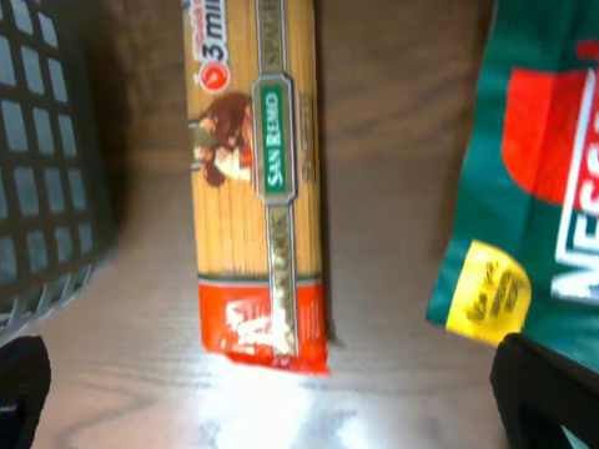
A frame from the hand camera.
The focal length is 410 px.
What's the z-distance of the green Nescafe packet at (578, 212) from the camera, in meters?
0.200 meters

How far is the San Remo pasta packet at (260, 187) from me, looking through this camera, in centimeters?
25.6 centimeters

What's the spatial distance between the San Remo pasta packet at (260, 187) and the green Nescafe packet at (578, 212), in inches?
6.6 inches

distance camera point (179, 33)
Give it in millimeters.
284 millimeters

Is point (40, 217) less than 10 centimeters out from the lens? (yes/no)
no

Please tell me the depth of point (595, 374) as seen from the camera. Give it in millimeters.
75 millimeters

